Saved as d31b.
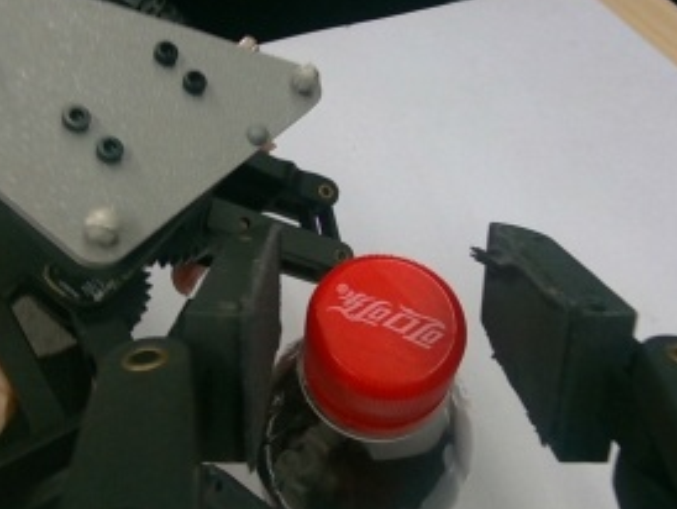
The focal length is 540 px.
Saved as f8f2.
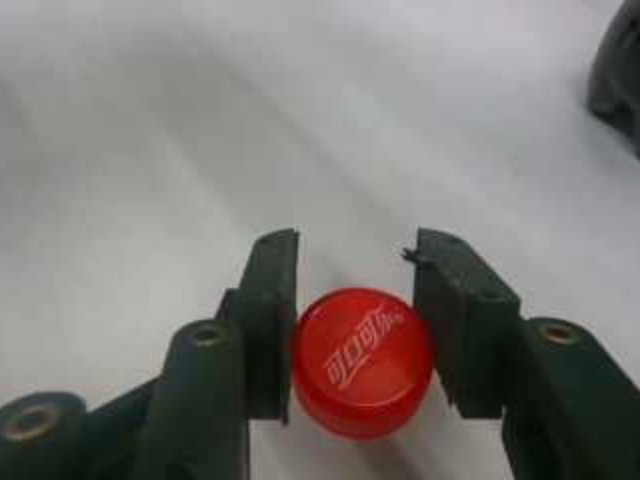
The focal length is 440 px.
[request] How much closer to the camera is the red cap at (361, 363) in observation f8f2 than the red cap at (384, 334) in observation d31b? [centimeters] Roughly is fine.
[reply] 3 cm
